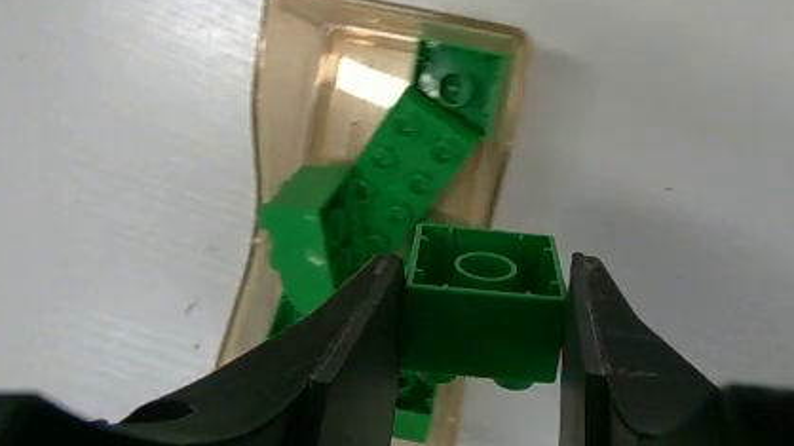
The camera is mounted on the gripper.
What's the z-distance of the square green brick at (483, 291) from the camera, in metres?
Approximately 0.140 metres.
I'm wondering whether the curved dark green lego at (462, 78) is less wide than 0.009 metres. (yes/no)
No.
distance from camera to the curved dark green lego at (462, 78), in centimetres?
The curved dark green lego at (462, 78) sits about 26.6 centimetres away.
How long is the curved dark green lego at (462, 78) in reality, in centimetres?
Estimated 3.4 centimetres.
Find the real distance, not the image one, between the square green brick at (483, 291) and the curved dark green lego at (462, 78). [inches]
I'd say 5.5 inches.
